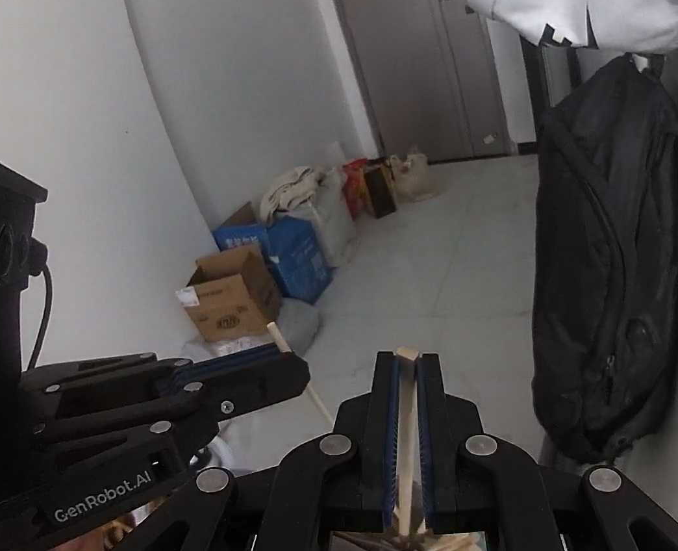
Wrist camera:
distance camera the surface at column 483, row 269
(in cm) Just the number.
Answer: 130.7
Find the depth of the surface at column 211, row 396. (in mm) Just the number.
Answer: 132
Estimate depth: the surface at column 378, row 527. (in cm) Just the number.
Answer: 6.8
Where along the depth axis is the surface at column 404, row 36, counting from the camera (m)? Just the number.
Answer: 1.981
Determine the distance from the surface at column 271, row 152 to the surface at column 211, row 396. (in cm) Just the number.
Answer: 171.5
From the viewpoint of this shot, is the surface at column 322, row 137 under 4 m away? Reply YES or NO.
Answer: YES.
